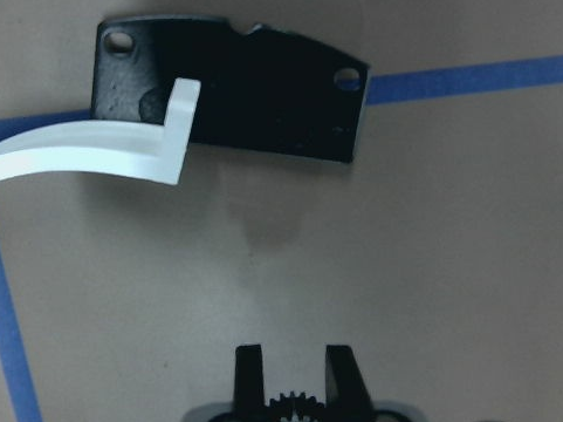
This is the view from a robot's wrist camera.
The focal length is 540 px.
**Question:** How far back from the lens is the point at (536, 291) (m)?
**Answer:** 0.213 m

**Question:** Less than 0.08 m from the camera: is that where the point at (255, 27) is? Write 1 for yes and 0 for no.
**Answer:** 0

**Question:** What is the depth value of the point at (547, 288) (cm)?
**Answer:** 21.3 cm

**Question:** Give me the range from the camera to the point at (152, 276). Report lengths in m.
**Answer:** 0.193 m

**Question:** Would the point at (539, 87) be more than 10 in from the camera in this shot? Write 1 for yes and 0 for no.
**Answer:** 0

